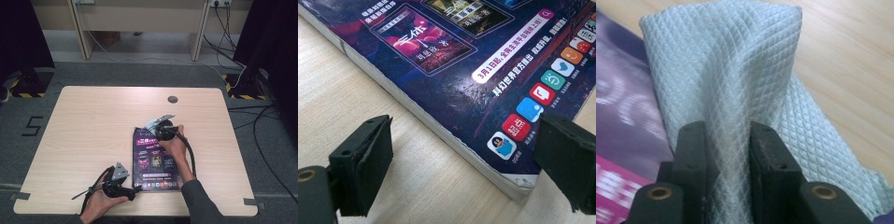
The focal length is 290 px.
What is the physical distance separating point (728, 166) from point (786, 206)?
0.060 ft

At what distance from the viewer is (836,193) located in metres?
0.070

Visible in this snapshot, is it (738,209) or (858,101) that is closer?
(738,209)

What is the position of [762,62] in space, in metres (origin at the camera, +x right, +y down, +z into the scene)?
(0.005, -0.015, 0.093)

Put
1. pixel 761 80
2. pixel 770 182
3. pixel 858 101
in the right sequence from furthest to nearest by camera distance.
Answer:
1. pixel 858 101
2. pixel 761 80
3. pixel 770 182

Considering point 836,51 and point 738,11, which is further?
point 836,51

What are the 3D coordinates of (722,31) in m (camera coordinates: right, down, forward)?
(-0.008, -0.026, 0.098)

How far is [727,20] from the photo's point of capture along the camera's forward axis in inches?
3.87

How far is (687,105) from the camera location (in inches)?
3.77

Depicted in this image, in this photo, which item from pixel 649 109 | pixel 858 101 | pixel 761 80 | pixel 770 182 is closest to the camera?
pixel 770 182

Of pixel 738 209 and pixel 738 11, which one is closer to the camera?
pixel 738 209

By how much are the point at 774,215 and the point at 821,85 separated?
0.095 m

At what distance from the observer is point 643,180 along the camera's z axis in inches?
4.09

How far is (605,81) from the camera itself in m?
0.115

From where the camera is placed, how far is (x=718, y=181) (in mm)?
79

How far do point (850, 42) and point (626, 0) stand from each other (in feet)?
0.402

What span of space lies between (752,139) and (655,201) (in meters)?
0.035

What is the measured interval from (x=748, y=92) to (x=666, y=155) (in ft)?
0.143

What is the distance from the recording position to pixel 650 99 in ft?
0.387

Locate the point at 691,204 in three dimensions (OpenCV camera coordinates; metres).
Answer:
(-0.013, 0.023, 0.070)

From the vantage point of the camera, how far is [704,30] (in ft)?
0.324

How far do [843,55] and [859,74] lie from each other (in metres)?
0.013

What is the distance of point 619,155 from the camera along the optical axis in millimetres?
105
